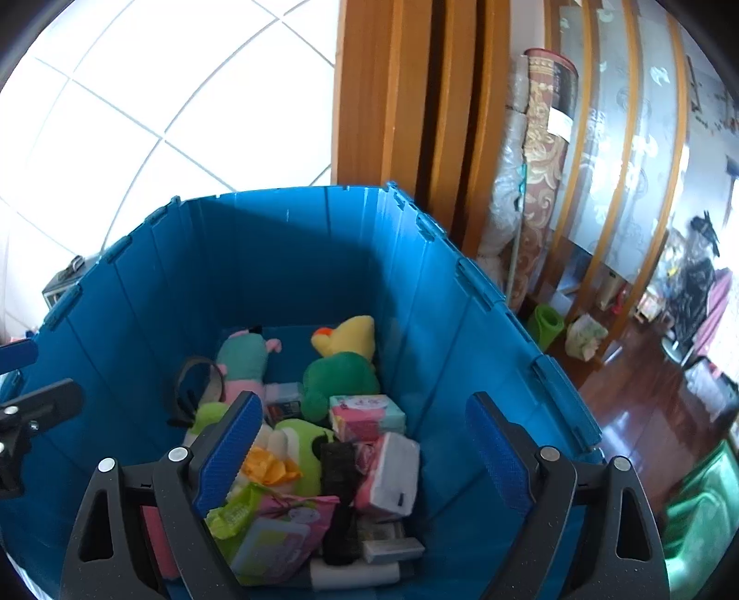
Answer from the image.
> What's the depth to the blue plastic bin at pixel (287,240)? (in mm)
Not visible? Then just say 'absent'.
495 mm
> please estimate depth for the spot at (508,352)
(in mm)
164 mm
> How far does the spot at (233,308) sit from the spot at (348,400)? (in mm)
350 mm
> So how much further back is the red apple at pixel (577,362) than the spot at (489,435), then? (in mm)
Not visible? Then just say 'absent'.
absent
